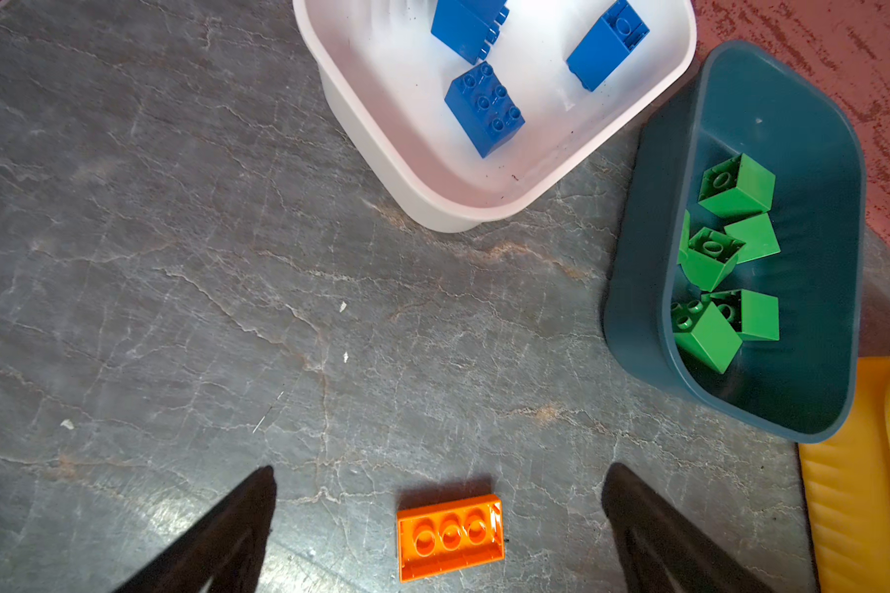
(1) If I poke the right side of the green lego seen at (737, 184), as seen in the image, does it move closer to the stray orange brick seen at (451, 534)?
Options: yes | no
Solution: yes
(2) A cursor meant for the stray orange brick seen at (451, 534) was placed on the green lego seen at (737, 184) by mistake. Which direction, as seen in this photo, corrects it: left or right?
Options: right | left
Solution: left
